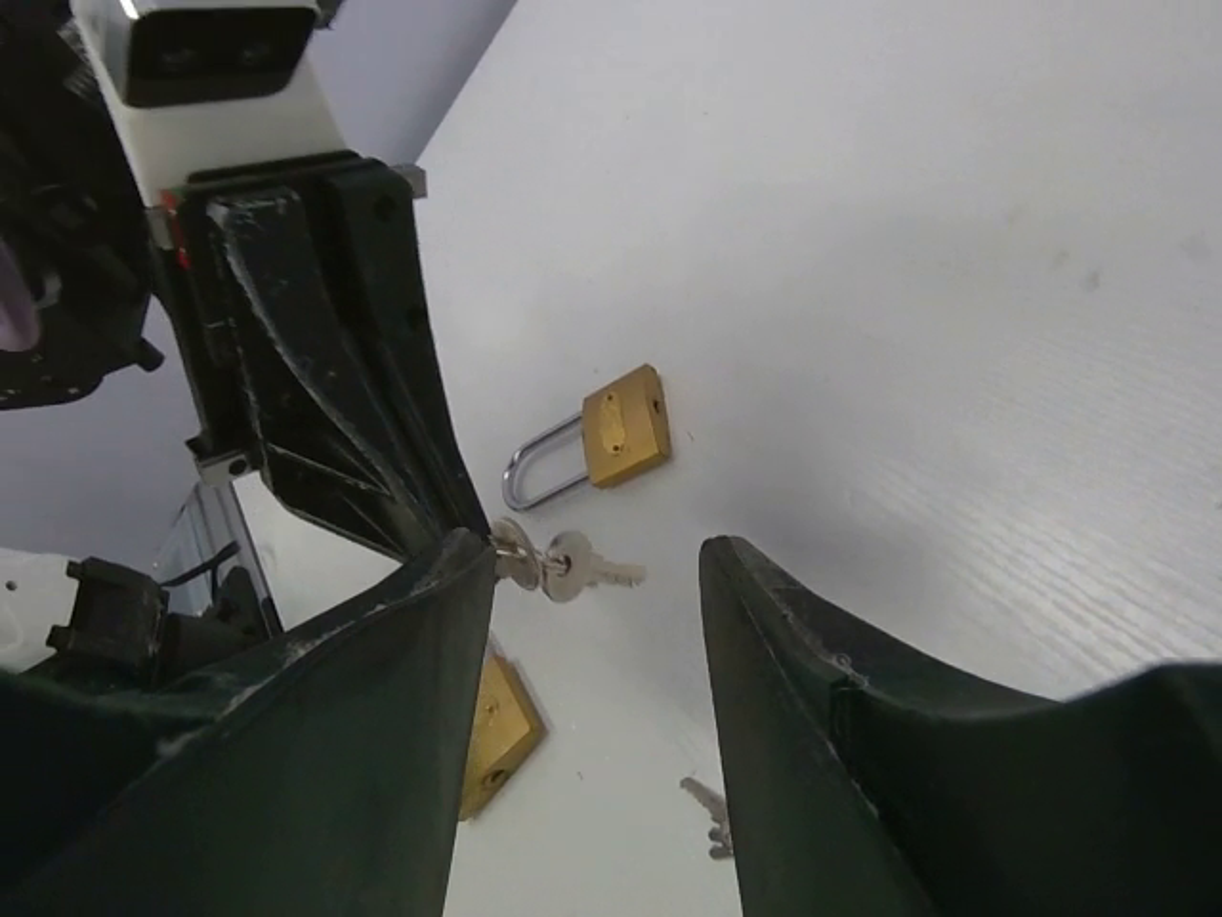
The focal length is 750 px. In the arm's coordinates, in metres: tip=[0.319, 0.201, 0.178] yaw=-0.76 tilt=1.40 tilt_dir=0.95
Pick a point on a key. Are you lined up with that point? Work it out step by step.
Key: at (575, 568)
Spot straight below the gripper: (908, 680)
Error right in the image ≈ -0.041 m
Error up in the image ≈ 0.015 m
Image right, in the arm's axes = (cos(yaw), sin(yaw)) = (cos(-0.76), sin(-0.76)) = (0.725, -0.689)
Image up, in the arm's axes = (-sin(yaw), cos(yaw)) = (0.689, 0.725)
Move = error right × image right + error up × image up = -0.041 × (0.725, -0.689) + 0.015 × (0.689, 0.725) = (-0.019, 0.039) m
Target = tip + move = (0.319, 0.201) + (-0.019, 0.039) = (0.300, 0.240) m
Distance to move = √((-0.019)² + 0.039²) = 0.043 m
Lined up (within 0.02 m)? 0.043 ≥ 0.02, so no
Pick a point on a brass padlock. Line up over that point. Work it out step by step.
Brass padlock: at (621, 421)
Spot straight below the gripper: (908, 680)
Error right in the image ≈ -0.119 m
Error up in the image ≈ 0.144 m
Image right, in the arm's axes = (cos(yaw), sin(yaw)) = (cos(-0.76), sin(-0.76)) = (0.725, -0.689)
Image up, in the arm's axes = (-sin(yaw), cos(yaw)) = (0.689, 0.725)
Move = error right × image right + error up × image up = -0.119 × (0.725, -0.689) + 0.144 × (0.689, 0.725) = (0.013, 0.186) m
Target = tip + move = (0.319, 0.201) + (0.013, 0.186) = (0.332, 0.387) m
Distance to move = √(0.013² + 0.186²) = 0.186 m
Lined up before the move (within 0.02 m)? 0.186 ≥ 0.02, so no
